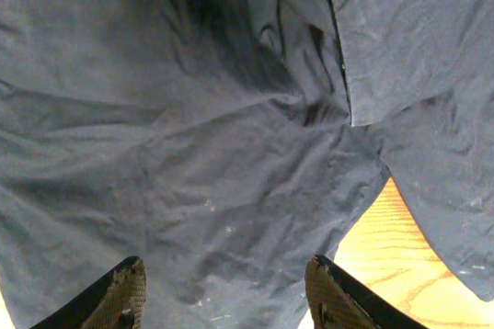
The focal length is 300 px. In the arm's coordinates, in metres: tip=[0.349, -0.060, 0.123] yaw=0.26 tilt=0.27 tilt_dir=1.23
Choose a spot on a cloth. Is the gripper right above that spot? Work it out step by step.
Cloth: pixel (166, 146)
Where the gripper would land: (197, 170)
Error right in the image ≈ -0.023 m
Error up in the image ≈ 0.018 m
Image right, in the arm's axes = (cos(yaw), sin(yaw)) = (cos(0.26), sin(0.26)) = (0.966, 0.257)
Image up, in the arm's axes = (-sin(yaw), cos(yaw)) = (-0.257, 0.966)
Move = error right × image right + error up × image up = -0.023 × (0.966, 0.257) + 0.018 × (-0.257, 0.966) = (-0.027, 0.011) m
Goal = tip + move = (0.349, -0.060) + (-0.027, 0.011) = (0.322, -0.049) m
Distance to move = √((-0.027)² + 0.011²) = 0.029 m
Lined up (within 0.02 m)? 0.029 ≥ 0.02, so no
